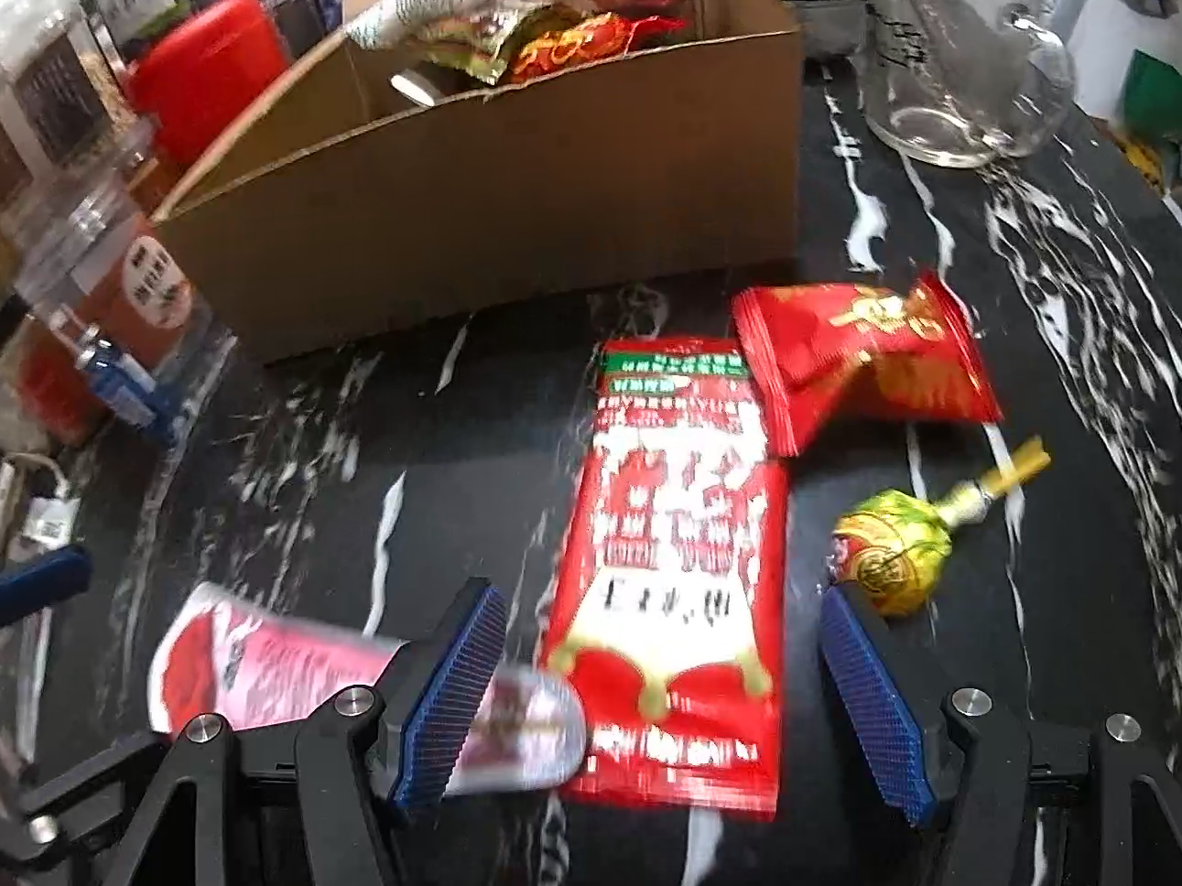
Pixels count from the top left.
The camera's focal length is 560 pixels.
To shove the cardboard box at 341,214 toward the middle of the image, which side of it do you press on, right or left? -> left
If the cardboard box at 341,214 slid sideways at a constant speed, which way, right or left, would get it out of the photo later? -> right
